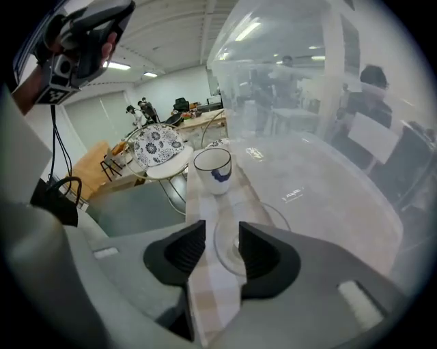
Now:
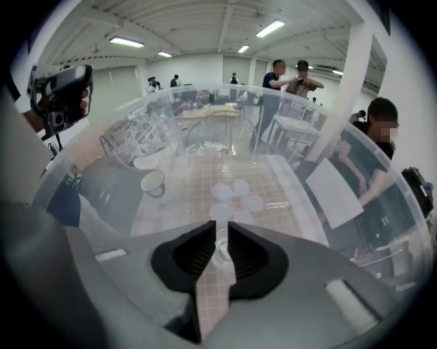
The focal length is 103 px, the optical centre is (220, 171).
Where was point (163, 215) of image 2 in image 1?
[227, 207]
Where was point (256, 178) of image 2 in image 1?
[299, 151]
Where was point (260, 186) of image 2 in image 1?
[307, 156]
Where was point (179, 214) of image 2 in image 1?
[249, 200]
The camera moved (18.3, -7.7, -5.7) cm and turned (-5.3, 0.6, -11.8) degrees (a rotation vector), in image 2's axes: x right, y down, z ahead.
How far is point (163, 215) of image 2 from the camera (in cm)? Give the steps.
In image 1: (227, 207)
Lens distortion: too large to triangulate
Depth by eye: about 29.4 cm
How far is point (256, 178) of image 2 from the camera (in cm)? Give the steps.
In image 1: (299, 151)
Lens distortion: too large to triangulate
Depth by eye: about 40.7 cm
